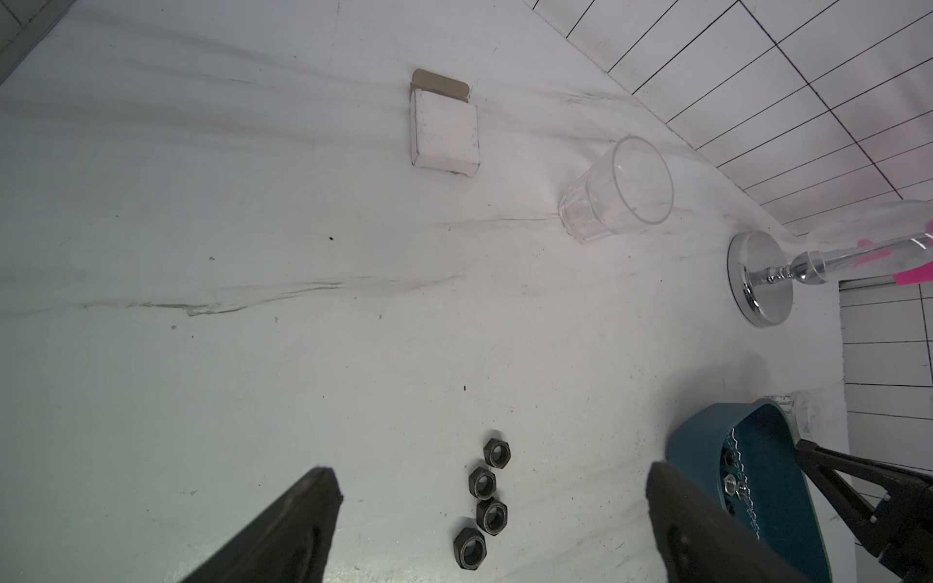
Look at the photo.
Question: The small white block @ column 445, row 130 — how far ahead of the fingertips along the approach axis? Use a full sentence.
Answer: The remaining forward travel before the fingers are even with the small white block @ column 445, row 130 is 27.1 cm.

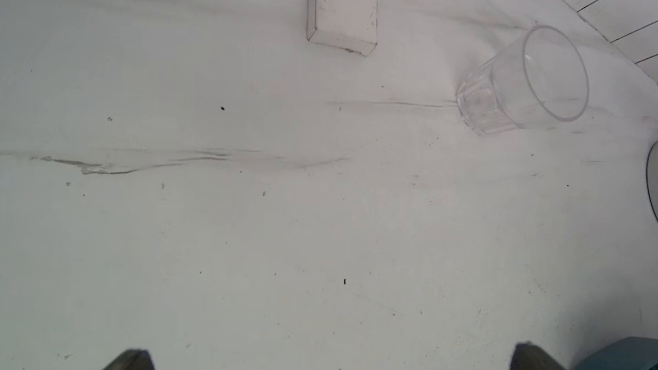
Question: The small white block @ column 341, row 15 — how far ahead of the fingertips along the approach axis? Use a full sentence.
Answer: The remaining forward travel before the fingers are even with the small white block @ column 341, row 15 is 28.4 cm.

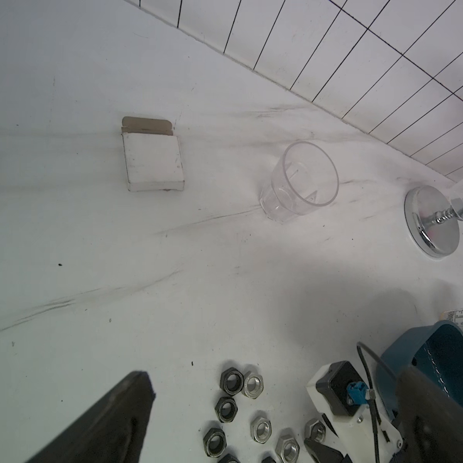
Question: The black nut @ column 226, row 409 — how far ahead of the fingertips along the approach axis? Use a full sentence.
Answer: The remaining forward travel before the fingers are even with the black nut @ column 226, row 409 is 11.1 cm.

